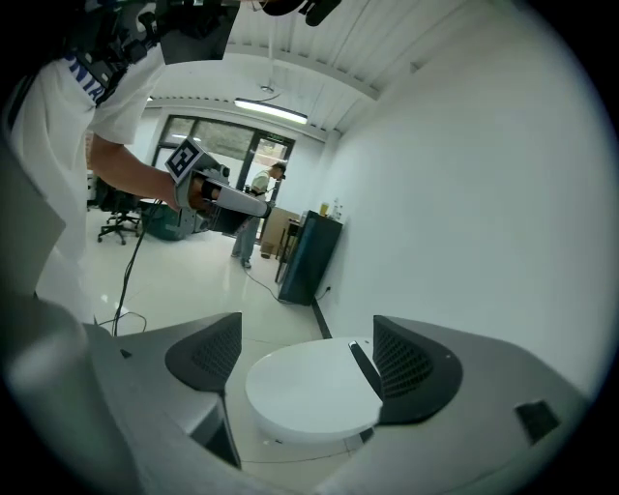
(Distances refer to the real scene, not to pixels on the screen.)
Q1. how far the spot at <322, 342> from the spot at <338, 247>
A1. I'd say 1.05 m.

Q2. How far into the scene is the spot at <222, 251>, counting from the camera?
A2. About 2.34 m.

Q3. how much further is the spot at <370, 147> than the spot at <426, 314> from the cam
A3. Roughly 0.86 m.

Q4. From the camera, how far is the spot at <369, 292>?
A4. It's about 0.91 m away.

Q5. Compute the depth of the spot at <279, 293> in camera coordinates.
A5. Looks like 1.62 m.

